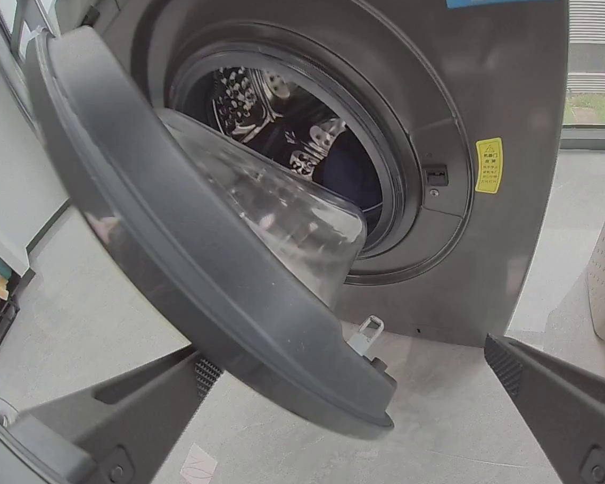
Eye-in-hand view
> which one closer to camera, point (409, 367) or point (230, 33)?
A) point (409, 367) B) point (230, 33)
B
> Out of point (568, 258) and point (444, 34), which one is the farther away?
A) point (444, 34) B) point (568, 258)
B
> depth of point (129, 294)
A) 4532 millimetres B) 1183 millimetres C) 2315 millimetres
B
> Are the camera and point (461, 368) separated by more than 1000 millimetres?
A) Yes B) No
B
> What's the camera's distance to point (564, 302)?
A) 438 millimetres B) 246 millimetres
A
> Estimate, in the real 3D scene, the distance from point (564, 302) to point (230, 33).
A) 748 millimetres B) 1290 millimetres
A
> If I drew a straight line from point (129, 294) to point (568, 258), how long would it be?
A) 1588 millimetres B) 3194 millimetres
A
